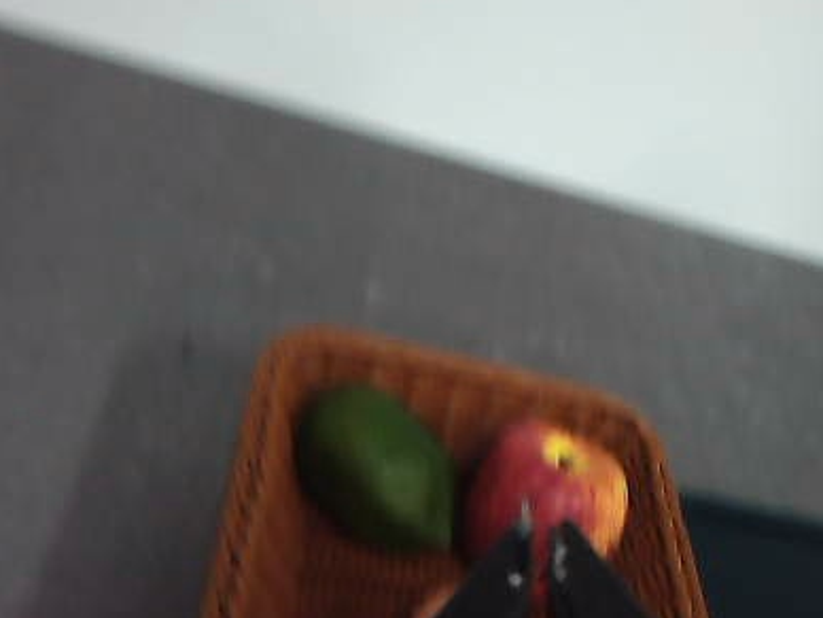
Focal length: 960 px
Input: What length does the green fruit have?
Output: 0.083 meters
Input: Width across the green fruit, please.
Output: 0.053 meters
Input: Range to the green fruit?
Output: 0.399 meters
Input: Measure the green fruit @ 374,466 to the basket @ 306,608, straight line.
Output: 0.063 meters
